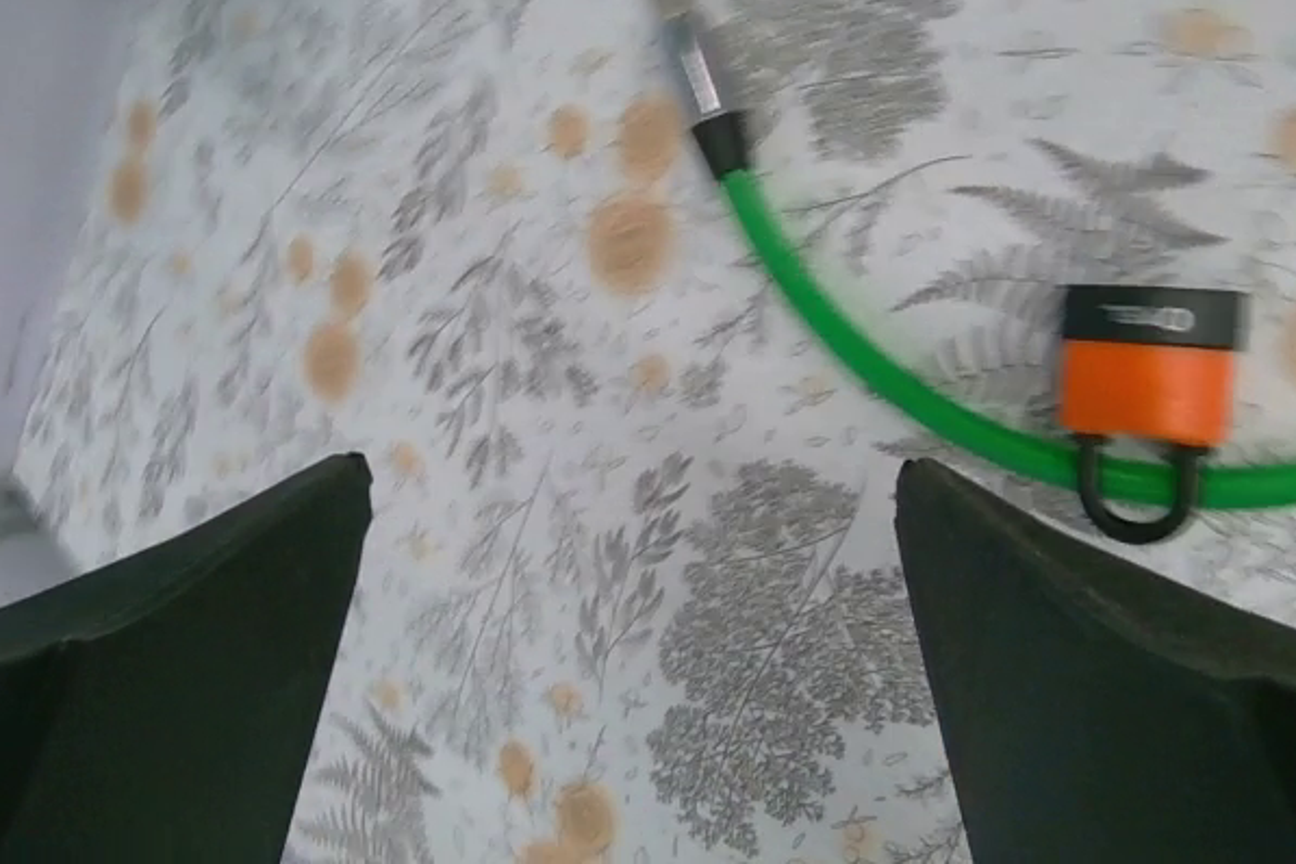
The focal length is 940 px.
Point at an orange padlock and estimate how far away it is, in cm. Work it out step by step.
Position in the image: (1151, 333)
Endpoints: (1145, 542), (1154, 288)
Size in pixels = sqrt((1154 - 1145)^2 + (542 - 288)^2) = 254 px
Physical size ≈ 7.1 cm
Depth = focal length * physical size / size in pixels = 940 * 7.1 / 254 = 26.3 cm
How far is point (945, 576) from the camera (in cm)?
12.5
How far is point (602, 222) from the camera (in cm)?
37.3
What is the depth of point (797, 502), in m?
0.33
